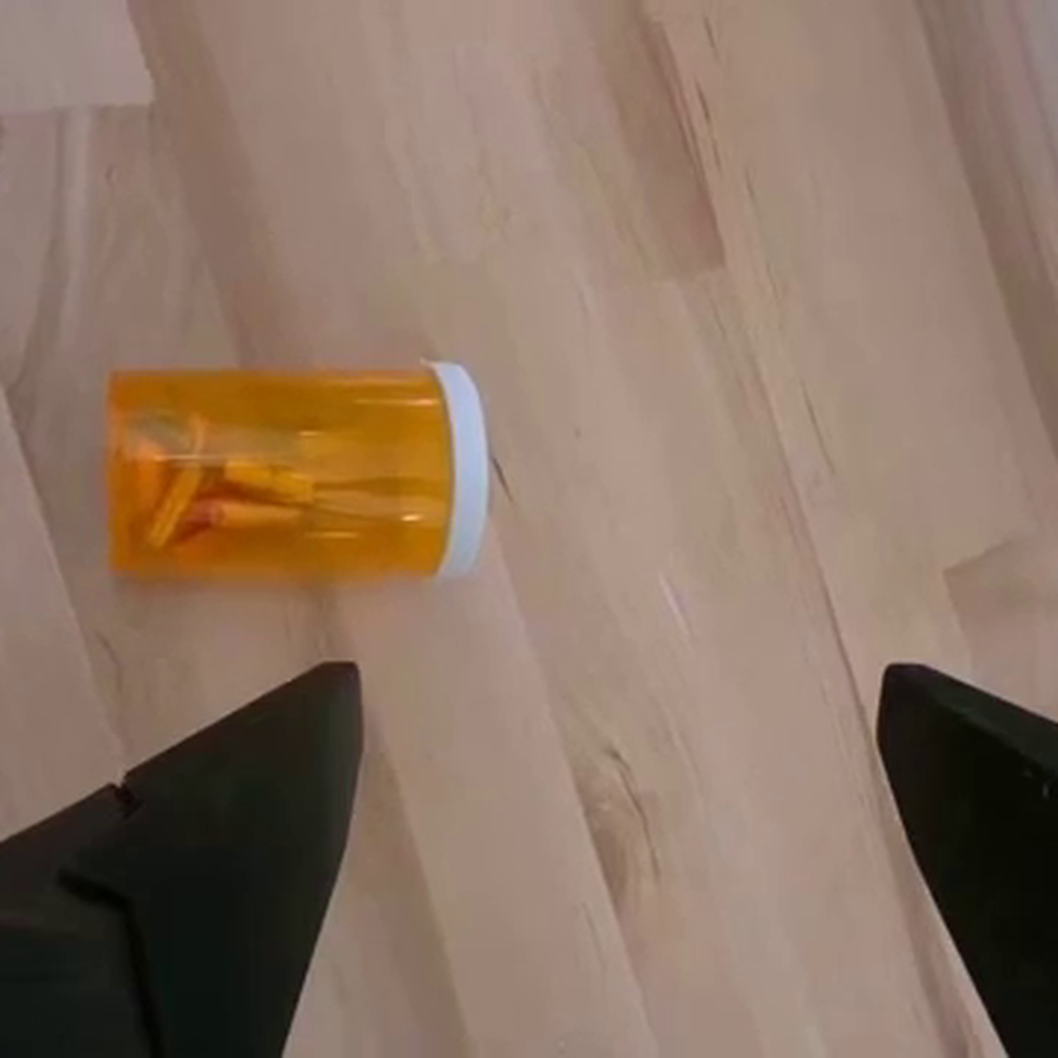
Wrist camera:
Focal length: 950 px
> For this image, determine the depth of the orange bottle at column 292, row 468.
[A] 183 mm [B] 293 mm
[A] 183 mm
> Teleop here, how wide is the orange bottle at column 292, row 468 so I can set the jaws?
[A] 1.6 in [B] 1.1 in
[A] 1.6 in
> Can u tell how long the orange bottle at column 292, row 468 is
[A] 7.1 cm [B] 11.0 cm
[A] 7.1 cm
